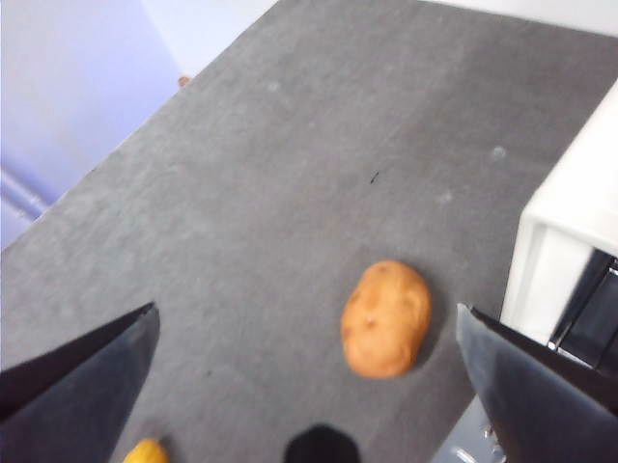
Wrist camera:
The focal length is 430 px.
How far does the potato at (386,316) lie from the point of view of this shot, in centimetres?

Relative to the camera, the potato at (386,316) sits at a depth of 30.8 centimetres.

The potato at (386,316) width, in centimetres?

The potato at (386,316) measures 6.0 centimetres across.

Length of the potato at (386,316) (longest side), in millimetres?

The actual length of the potato at (386,316) is close to 88 millimetres.

